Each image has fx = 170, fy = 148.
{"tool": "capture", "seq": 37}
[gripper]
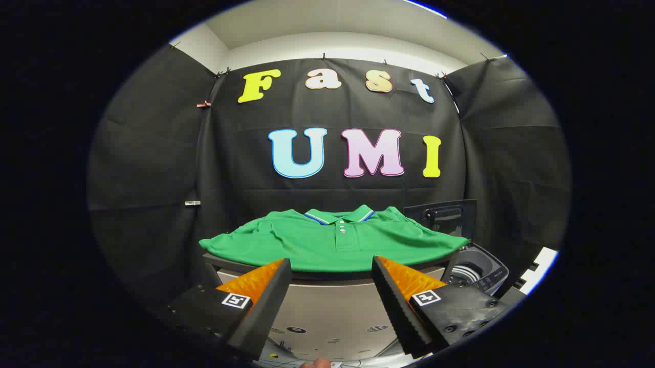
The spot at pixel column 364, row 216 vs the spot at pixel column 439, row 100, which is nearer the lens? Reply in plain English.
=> The spot at pixel column 364, row 216 is closer to the camera.
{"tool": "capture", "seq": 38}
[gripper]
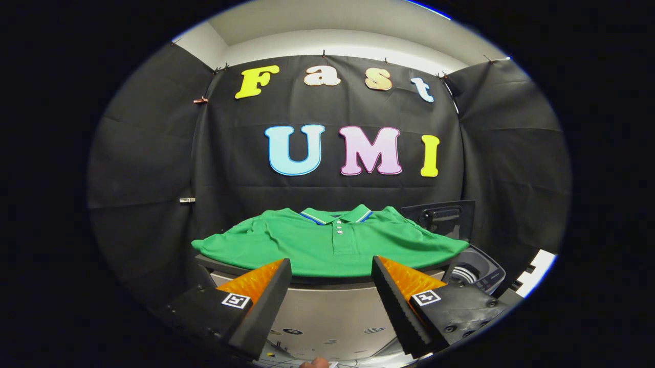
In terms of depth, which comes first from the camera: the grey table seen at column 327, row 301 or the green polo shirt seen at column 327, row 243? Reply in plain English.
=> That would be the grey table.
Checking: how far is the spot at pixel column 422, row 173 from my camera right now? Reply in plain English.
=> About 36.8 inches.
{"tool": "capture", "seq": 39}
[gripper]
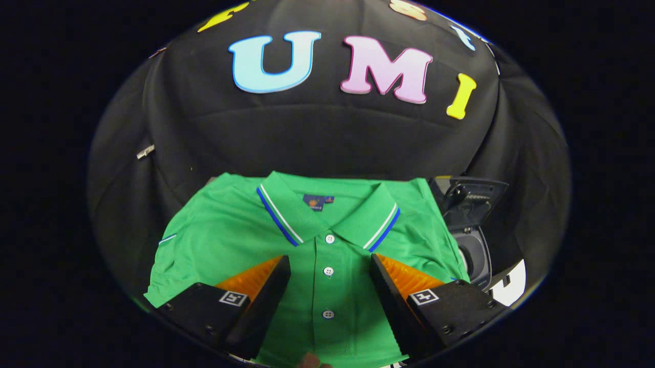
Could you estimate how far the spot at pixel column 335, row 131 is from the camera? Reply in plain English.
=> 24.1 inches or so.
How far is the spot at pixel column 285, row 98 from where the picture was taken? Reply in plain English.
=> Its depth is about 18.9 inches.
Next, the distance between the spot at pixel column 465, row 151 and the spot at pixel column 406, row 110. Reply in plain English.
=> ~22.5 inches
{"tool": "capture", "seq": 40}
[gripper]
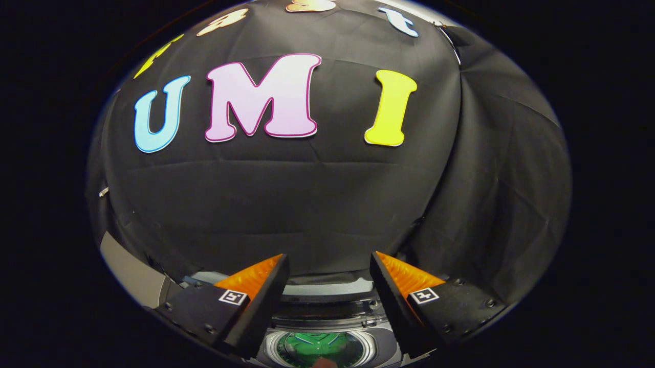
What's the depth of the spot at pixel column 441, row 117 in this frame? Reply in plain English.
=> Close to 19.4 inches.
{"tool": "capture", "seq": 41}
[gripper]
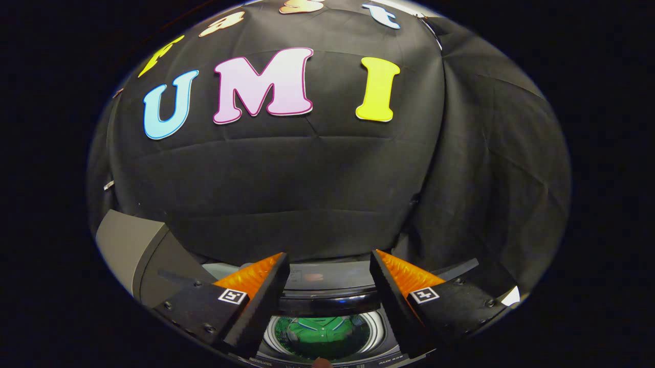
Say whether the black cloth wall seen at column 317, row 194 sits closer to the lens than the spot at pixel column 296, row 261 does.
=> yes
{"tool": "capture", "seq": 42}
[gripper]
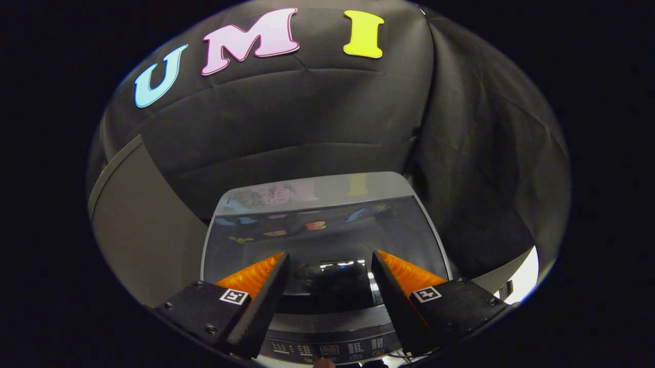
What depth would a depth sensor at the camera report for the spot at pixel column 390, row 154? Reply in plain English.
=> 32.9 inches, roughly.
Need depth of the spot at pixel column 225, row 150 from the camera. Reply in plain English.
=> I'd estimate 23.1 inches.
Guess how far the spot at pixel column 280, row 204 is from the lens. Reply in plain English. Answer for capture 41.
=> Somewhere near 26.9 inches.
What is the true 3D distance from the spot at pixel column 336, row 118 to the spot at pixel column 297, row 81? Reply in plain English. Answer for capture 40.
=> Estimated: 7.0 inches.
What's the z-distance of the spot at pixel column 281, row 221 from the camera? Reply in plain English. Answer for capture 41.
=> Looks like 28.9 inches.
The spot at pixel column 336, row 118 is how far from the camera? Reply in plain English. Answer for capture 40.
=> Somewhere near 17.9 inches.
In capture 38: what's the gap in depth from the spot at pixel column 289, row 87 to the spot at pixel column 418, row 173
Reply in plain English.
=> Looks like 6.1 inches.
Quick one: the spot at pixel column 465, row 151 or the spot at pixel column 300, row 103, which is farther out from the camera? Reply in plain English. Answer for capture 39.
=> The spot at pixel column 465, row 151 is further.
